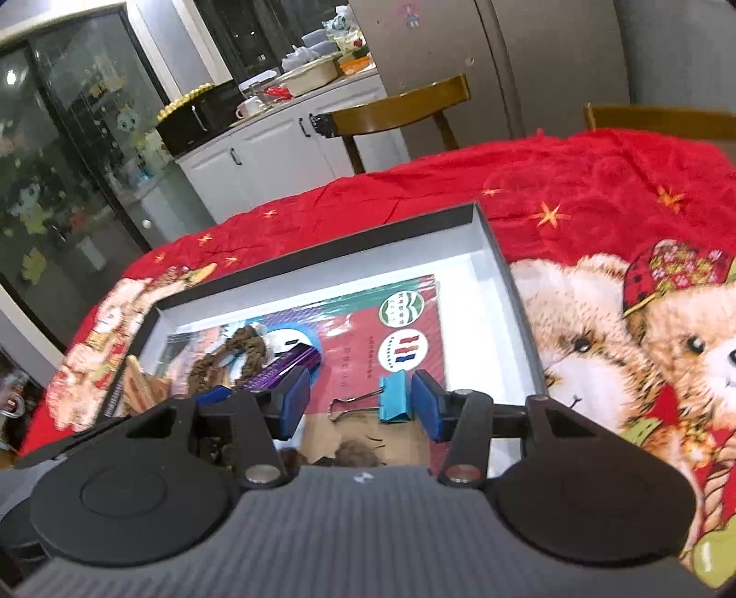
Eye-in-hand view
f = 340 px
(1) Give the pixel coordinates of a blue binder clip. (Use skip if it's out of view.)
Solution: (393, 397)
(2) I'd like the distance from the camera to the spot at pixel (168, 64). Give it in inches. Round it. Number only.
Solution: 64
